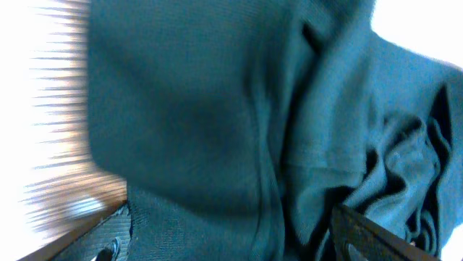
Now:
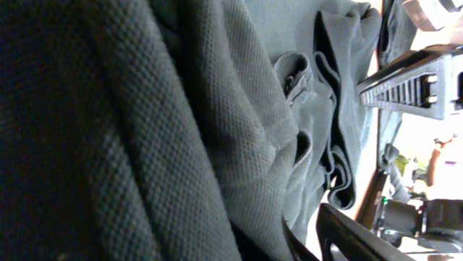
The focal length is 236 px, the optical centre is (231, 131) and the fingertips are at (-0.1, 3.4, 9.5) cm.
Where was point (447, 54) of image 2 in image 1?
out of view
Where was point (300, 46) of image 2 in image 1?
[418, 110]
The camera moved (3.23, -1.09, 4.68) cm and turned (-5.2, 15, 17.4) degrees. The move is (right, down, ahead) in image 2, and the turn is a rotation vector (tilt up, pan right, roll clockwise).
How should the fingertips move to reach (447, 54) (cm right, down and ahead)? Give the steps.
In image 1: out of view, so can't triangulate
Depth by eye ~ 21.2 cm
Right of the camera ~ 19.7 cm
Down from the camera ~ -7.0 cm
From the fingertips = (right, down, depth) - fingertips = (19.7, -7.0, 21.2) - (-0.1, 3.4, 9.5) = (19.8, -10.4, 11.7) cm
Between the fingers? no
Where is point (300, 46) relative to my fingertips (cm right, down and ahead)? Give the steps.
In image 1: (418, 110)
Lens distortion: small, but the point shifts too little to triangulate reliably
Depth by eye ~ 18.8 cm
Right of the camera = (x - centre x) * depth / focal length = (300 - 231) * 18.8 / 236 = 5.5 cm
Down from the camera = (y - centre y) * depth / focal length = (46 - 131) * 18.8 / 236 = -6.8 cm
From the fingertips = (right, down, depth) - fingertips = (5.5, -6.8, 18.8) - (-0.1, 3.4, 9.5) = (5.6, -10.2, 9.3) cm
Between the fingers? no
